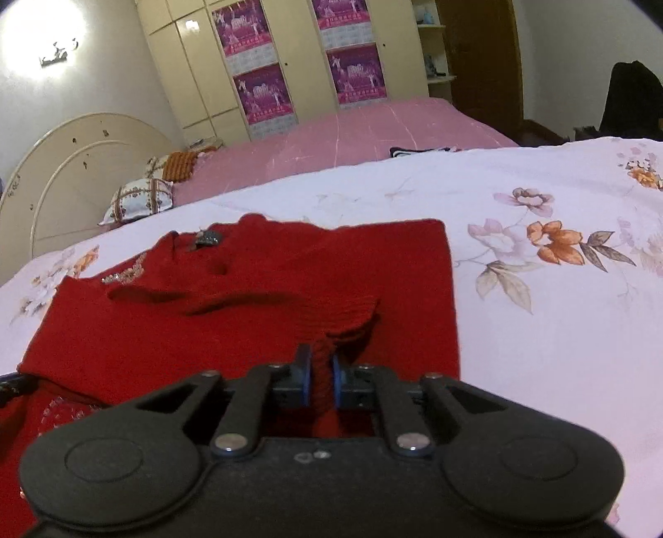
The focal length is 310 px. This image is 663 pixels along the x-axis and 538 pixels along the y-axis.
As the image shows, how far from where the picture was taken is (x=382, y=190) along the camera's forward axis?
320 millimetres

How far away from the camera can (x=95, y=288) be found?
1.002 ft

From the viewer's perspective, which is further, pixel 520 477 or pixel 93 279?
pixel 93 279

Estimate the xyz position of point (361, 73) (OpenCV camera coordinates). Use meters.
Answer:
(0.261, -1.677, 2.052)

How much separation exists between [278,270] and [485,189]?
22.7 centimetres

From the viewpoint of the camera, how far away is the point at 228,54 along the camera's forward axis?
1.89 meters

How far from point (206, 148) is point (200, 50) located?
88.1 centimetres

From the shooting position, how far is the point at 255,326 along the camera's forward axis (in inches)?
6.56

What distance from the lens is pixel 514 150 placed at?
1.106ft

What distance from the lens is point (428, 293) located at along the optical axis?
0.17 meters

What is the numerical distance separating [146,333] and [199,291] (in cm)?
5.5

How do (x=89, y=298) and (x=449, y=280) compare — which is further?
(x=89, y=298)

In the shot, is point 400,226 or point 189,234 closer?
point 400,226

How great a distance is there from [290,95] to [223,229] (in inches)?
93.72

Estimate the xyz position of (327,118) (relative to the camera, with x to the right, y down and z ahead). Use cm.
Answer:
(-0.4, -98.7, 166.1)

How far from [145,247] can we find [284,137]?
5.475ft

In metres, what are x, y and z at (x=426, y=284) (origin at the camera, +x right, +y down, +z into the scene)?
(0.055, 0.000, 0.170)

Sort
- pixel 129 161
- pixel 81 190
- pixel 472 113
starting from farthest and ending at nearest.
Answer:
pixel 472 113, pixel 129 161, pixel 81 190

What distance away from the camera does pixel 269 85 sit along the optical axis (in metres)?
2.11

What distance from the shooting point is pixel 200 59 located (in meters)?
1.89

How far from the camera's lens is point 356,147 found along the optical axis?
1.13 m

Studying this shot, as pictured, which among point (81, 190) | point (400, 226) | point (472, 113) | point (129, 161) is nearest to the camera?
point (400, 226)

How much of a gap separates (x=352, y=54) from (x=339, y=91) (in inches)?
13.52
